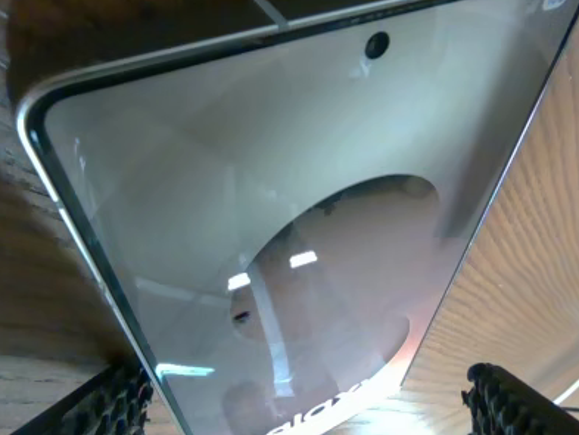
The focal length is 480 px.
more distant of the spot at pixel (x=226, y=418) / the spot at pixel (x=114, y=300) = The spot at pixel (x=226, y=418).
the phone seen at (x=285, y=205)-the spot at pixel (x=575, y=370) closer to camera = The phone seen at (x=285, y=205).
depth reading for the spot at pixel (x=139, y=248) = 6.1 cm.
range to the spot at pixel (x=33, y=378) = 8.5 cm.
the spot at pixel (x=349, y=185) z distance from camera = 7.4 cm.
